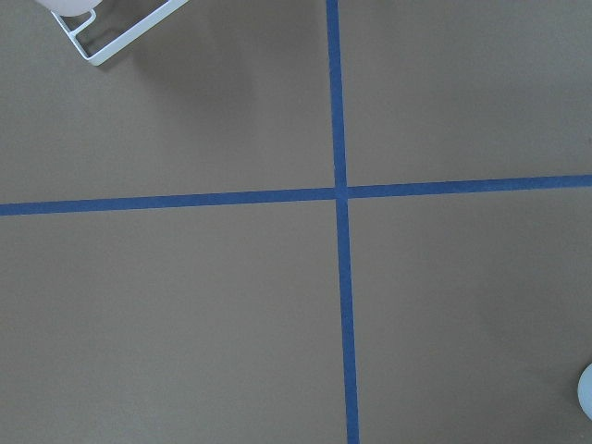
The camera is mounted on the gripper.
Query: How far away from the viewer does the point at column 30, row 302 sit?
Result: Roughly 37.0 cm.
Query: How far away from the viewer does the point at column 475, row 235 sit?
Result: Roughly 35.3 cm.
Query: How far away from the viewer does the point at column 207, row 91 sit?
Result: Roughly 36.4 cm.
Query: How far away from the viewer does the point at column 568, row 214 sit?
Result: Roughly 35.0 cm.
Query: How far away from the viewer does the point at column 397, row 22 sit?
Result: Roughly 35.8 cm.
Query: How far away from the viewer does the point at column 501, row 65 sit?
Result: Roughly 35.4 cm.
